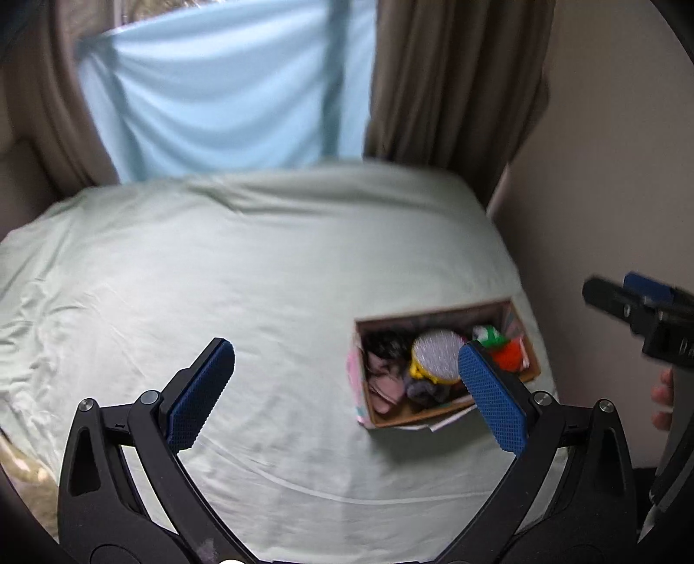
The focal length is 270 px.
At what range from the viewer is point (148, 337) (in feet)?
1.461

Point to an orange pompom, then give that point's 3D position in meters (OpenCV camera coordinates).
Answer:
[512,358], at (0.302, 0.154, 0.399)

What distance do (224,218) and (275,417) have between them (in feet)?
1.748

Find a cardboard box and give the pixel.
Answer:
(526, 376)

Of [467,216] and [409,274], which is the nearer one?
[409,274]

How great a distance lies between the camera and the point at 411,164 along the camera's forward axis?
2.608 ft

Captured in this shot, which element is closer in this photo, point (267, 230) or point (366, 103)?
point (267, 230)

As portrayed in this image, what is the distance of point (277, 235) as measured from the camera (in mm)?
655

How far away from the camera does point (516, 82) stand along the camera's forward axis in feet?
1.714

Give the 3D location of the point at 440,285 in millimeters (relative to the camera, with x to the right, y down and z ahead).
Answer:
(223, 27, 610)

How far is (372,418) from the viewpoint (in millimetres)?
335

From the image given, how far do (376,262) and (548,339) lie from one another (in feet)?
1.922

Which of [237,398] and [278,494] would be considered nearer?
[278,494]

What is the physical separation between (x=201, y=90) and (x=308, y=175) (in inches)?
21.14

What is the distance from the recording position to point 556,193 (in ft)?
1.895

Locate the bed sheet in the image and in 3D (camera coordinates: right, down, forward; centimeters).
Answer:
(243, 269), at (-24.0, -1.1, 58.6)

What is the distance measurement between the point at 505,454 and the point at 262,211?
0.820m

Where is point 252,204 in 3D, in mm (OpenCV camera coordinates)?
(-261, -190, 686)

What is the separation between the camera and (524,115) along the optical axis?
1.895ft

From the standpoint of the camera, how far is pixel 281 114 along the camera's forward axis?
0.802 m
